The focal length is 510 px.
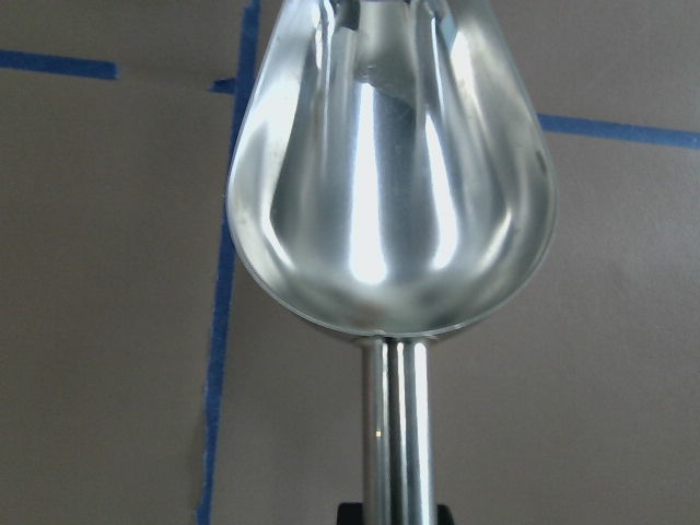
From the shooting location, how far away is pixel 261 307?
0.306m

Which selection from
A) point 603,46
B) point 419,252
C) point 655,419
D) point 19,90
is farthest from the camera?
point 655,419

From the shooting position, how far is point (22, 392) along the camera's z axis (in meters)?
0.298

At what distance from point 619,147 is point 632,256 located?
70mm

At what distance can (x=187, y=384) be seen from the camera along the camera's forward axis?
306 mm

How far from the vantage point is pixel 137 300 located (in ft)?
0.984

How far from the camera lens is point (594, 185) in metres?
0.319

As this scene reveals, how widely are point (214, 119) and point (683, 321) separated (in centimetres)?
32.3

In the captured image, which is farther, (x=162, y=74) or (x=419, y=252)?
(x=162, y=74)

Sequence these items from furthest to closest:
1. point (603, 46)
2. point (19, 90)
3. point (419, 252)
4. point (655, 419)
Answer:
1. point (655, 419)
2. point (603, 46)
3. point (19, 90)
4. point (419, 252)

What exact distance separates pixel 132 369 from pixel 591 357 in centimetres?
28.7

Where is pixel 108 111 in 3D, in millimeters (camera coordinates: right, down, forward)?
(-140, -86, 291)

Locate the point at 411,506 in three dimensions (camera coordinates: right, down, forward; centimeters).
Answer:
(1.4, 5.7, 11.6)

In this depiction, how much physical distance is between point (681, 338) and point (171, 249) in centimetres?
33.0

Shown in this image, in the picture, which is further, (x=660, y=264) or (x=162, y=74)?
(x=660, y=264)

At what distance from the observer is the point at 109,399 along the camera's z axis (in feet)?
0.993

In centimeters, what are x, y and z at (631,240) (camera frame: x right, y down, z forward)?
(17.9, -1.3, 32.3)

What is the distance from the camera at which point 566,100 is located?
313mm

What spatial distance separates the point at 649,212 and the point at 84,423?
373mm

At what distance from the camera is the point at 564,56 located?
0.311 meters

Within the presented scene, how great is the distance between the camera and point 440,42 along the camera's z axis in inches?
7.06

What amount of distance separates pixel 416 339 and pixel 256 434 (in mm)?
209

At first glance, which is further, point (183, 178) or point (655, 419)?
point (655, 419)
